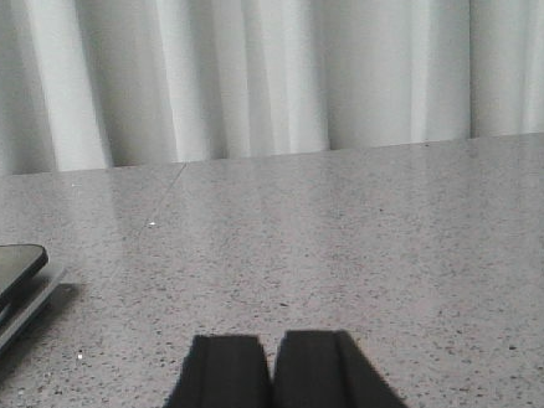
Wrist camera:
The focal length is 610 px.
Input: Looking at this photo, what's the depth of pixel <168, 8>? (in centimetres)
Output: 65.8 centimetres
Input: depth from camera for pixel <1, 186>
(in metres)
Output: 0.680 metres
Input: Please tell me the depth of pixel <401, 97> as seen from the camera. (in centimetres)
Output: 69.9 centimetres
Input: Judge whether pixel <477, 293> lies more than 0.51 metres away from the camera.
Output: No
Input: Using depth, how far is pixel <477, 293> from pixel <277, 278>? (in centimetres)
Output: 12.3 centimetres
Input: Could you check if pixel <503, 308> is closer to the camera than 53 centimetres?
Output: Yes
